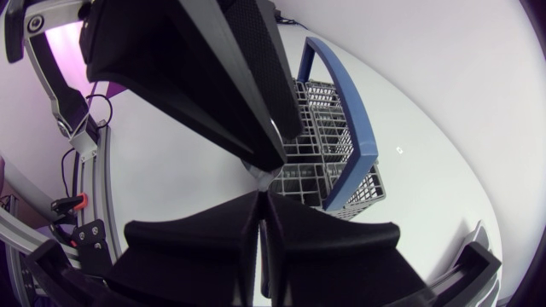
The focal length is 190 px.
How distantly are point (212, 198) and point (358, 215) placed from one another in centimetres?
25.6

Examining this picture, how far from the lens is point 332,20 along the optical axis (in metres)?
0.677

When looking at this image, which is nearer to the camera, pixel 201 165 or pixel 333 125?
pixel 333 125

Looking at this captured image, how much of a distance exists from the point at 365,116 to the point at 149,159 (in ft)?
1.265

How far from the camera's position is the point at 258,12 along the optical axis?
0.077m

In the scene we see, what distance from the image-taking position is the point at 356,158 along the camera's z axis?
0.426 ft

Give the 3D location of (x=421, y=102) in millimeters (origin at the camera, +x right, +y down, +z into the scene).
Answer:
(539, -141, 496)

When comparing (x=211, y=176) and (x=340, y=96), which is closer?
(x=340, y=96)

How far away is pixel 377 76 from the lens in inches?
23.18

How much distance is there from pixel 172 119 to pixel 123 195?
8.22 inches

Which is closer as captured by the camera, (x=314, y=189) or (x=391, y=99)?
(x=314, y=189)

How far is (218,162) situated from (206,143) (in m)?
0.054

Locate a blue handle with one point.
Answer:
[357,111]

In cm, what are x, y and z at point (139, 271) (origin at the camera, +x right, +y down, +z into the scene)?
(-3.0, 3.1, 3.2)

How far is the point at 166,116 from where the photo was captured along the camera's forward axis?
42.5 centimetres

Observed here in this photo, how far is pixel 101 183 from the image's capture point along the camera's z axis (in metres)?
0.271

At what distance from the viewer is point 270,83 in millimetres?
95

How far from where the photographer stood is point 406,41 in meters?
0.448
